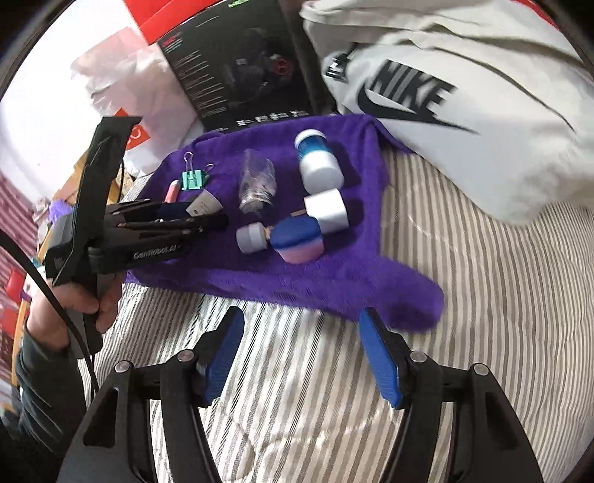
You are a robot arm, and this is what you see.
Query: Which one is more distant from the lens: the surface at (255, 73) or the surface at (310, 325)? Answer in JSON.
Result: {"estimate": "surface at (255, 73)"}
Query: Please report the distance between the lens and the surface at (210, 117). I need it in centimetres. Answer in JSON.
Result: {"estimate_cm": 33.1}
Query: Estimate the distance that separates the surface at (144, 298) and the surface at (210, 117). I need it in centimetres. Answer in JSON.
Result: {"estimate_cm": 31.4}
